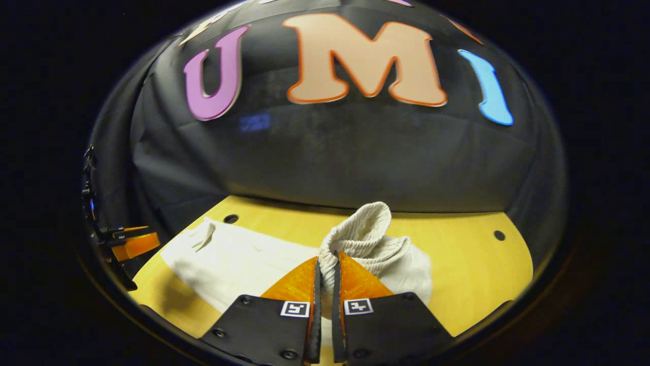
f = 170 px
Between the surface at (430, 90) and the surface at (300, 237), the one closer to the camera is the surface at (430, 90).
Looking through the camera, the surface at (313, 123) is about 28.7 centimetres away.
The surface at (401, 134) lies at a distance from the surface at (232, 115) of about 37.0 centimetres.
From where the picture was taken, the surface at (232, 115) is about 29.7 centimetres away.
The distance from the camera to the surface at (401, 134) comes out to 27.8 centimetres.
